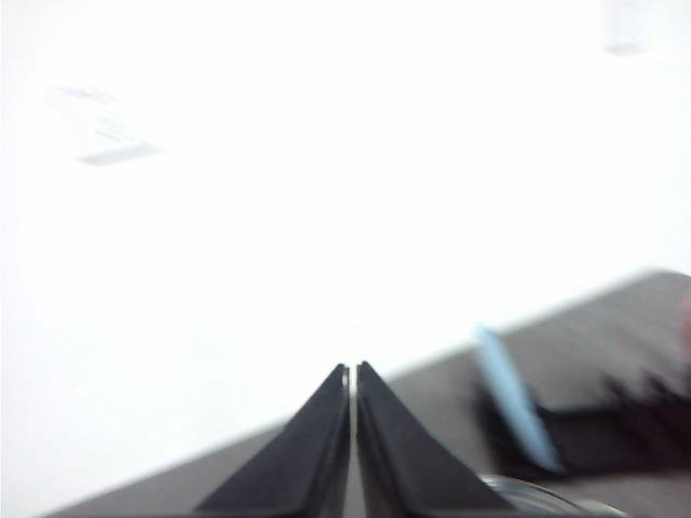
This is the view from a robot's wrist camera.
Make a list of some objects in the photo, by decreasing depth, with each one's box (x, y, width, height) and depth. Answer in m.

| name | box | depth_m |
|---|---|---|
| light blue plastic object | [475, 326, 89, 147] | 0.583 |
| silver metal bowl | [479, 475, 150, 43] | 0.485 |

